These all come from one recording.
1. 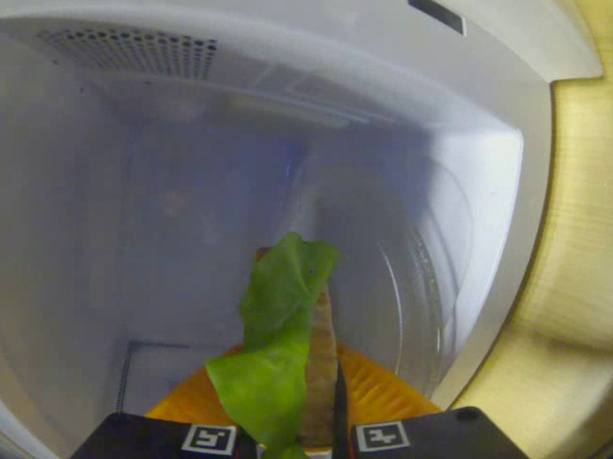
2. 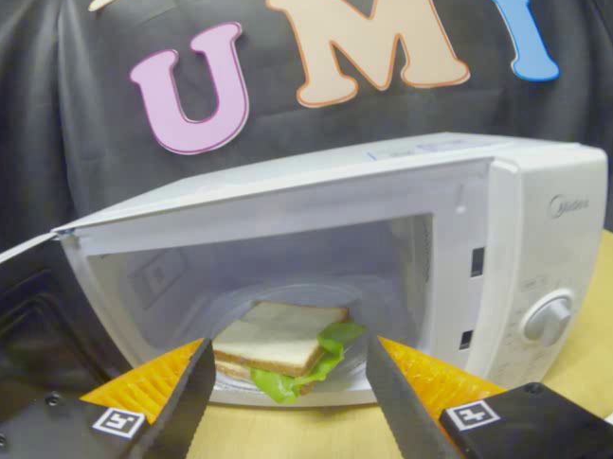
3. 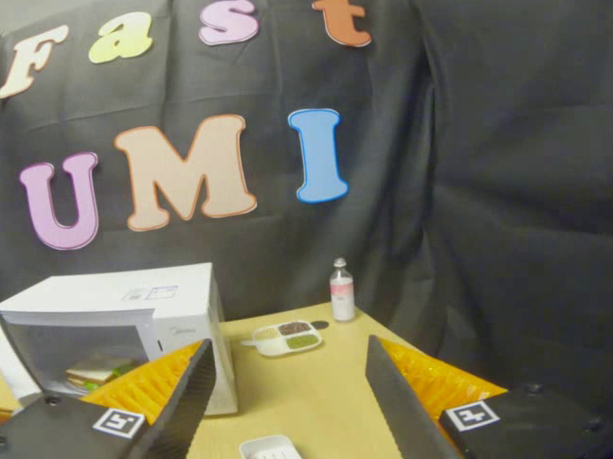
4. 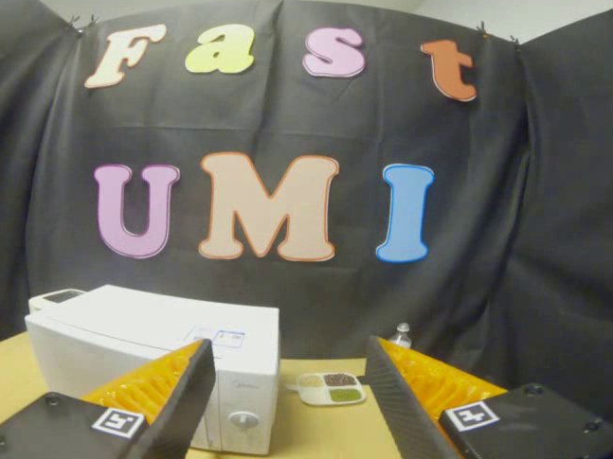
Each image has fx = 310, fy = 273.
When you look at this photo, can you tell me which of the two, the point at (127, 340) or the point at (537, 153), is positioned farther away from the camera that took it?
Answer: the point at (537, 153)
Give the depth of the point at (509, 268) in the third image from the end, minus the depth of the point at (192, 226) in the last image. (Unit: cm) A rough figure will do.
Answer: -63 cm
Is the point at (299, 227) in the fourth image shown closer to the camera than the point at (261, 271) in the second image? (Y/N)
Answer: N
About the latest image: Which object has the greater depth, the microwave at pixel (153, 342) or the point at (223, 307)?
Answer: the point at (223, 307)
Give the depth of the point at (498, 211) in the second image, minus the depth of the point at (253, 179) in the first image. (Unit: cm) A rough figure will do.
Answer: -16 cm
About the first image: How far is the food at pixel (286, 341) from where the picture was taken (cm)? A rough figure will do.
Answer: 10 cm
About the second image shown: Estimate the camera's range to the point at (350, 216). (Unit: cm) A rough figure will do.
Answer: 18 cm
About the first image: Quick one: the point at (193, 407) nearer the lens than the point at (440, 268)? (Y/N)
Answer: Y
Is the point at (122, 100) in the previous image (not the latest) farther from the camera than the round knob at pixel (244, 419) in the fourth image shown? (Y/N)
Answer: Y
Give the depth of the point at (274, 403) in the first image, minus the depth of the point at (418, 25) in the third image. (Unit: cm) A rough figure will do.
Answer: -73 cm
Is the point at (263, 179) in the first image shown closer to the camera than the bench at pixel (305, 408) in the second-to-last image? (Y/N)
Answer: Y
